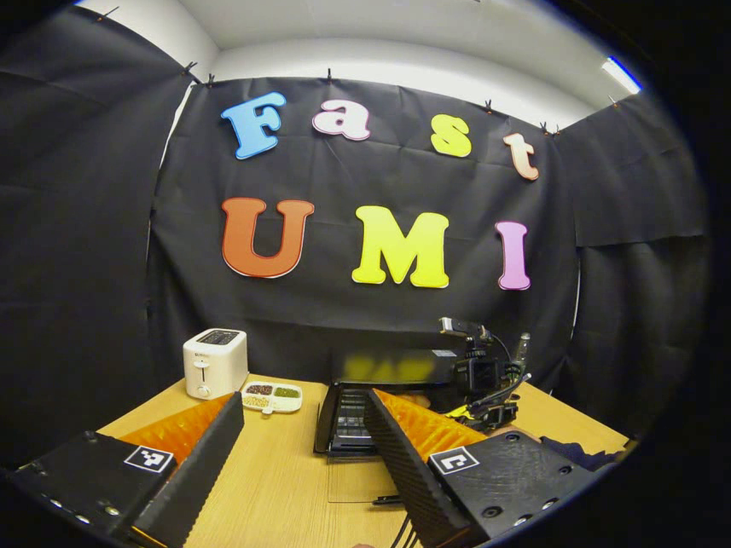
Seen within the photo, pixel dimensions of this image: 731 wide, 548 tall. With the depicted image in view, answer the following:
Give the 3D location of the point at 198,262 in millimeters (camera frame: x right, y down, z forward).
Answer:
(-518, -42, 736)

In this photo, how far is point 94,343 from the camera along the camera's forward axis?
17.11 inches

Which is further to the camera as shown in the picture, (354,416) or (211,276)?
(211,276)

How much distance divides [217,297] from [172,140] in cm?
68.7

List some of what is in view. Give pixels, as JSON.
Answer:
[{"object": "light wooden table", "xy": [279, 484]}]

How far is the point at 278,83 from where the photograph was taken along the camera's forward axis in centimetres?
84.1

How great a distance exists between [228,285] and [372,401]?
77.4cm

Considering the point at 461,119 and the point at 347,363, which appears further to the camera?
the point at 461,119

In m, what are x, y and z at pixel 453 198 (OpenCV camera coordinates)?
(0.337, -0.315, 0.948)

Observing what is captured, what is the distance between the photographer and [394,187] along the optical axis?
2.991 feet

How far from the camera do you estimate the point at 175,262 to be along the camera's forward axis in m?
0.697

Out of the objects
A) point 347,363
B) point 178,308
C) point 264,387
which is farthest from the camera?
point 178,308

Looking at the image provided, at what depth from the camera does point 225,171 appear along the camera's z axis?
2.608 feet

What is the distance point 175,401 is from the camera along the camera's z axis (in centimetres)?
41.6

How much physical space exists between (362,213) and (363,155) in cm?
25.4

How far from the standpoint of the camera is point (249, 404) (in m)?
0.488

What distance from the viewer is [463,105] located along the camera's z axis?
0.982 m

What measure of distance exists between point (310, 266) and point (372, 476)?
68.0 centimetres
